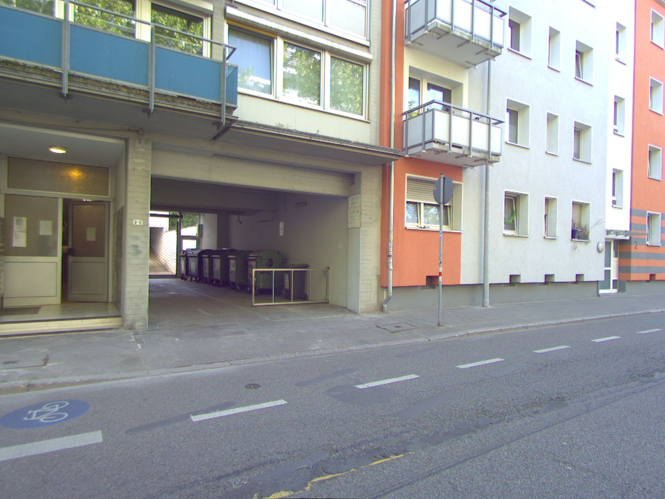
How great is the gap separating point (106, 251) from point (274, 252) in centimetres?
524

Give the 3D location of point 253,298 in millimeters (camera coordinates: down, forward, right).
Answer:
(1328, 11331, -2213)

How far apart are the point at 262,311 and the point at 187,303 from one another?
2.21 meters

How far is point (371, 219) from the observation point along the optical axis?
10.3 meters

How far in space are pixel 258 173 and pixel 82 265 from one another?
459cm

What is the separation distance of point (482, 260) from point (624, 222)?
9.32m

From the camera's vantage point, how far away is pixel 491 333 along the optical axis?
8416 millimetres

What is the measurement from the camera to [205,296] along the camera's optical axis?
37.9 feet

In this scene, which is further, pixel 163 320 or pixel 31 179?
pixel 31 179

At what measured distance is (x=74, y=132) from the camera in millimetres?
7035

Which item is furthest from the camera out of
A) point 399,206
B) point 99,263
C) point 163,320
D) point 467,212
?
point 467,212

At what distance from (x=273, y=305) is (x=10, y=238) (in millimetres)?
5772

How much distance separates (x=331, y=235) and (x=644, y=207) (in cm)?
1500

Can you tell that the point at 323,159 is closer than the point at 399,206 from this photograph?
Yes

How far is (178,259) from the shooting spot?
20884mm

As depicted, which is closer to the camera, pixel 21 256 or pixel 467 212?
pixel 21 256

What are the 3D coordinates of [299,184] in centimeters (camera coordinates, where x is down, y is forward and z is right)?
(-151, 983, -79)

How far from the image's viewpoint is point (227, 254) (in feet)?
49.3

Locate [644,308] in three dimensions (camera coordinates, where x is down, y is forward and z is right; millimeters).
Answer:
(1733, 12887, 9482)

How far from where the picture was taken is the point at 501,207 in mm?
12851

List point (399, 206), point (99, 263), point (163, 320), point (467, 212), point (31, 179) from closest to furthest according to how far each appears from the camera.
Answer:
point (163, 320), point (31, 179), point (99, 263), point (399, 206), point (467, 212)

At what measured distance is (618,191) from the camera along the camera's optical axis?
1700 centimetres

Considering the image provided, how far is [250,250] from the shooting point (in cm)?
1368
